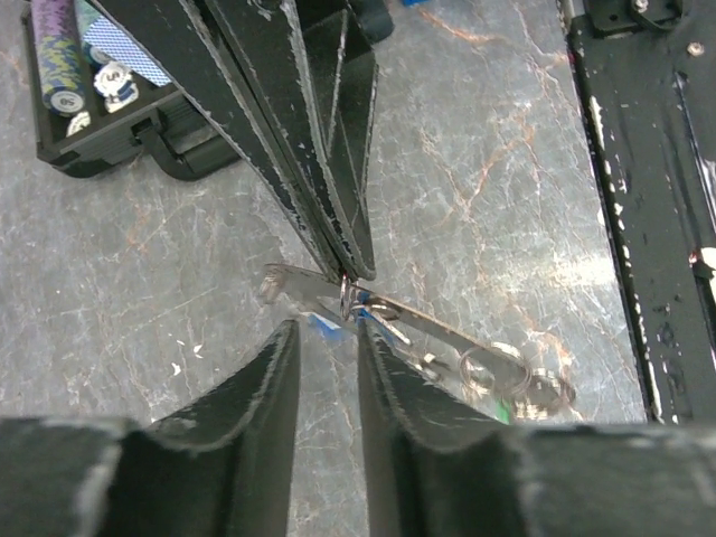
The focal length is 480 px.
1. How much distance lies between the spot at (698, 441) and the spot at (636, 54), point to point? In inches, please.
17.5
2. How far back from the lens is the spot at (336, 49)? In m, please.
0.141
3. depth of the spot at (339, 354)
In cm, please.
37.9
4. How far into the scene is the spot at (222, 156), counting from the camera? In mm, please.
429
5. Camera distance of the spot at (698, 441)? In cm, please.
3.4
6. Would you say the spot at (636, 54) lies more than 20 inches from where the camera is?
Nope
